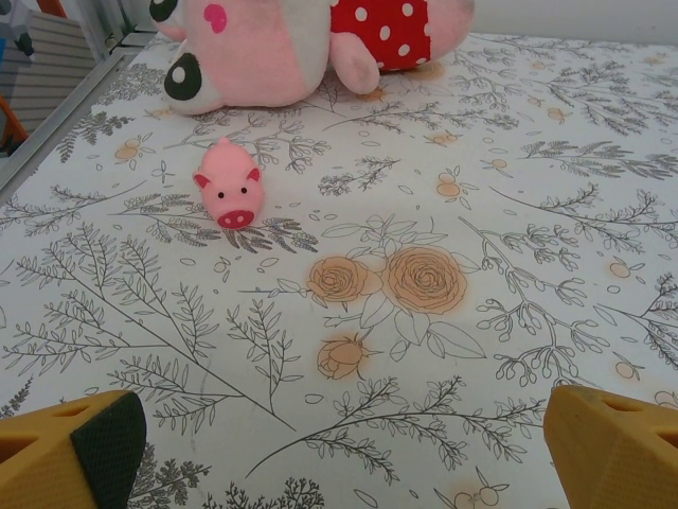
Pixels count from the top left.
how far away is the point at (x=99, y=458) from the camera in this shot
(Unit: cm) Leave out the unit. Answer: 7.9
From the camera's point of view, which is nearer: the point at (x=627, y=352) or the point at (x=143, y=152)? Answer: point at (x=627, y=352)
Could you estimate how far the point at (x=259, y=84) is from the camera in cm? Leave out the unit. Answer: 25.7
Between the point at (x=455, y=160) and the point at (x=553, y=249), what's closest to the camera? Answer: point at (x=553, y=249)
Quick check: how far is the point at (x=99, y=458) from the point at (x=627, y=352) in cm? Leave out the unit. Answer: 19.5
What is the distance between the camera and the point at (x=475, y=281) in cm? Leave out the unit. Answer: 19.8
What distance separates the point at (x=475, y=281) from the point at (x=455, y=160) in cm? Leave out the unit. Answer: 9.0
